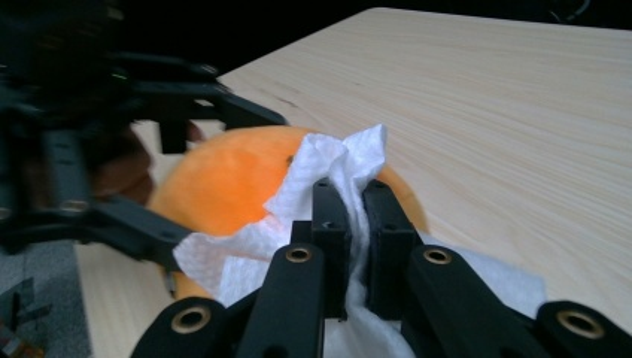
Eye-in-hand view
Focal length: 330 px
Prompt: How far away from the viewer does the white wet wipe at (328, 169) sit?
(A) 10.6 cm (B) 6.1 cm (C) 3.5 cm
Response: A

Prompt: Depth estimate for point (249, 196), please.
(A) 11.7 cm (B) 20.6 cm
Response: A

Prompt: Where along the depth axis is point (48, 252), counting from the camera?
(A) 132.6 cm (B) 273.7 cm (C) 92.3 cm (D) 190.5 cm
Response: A

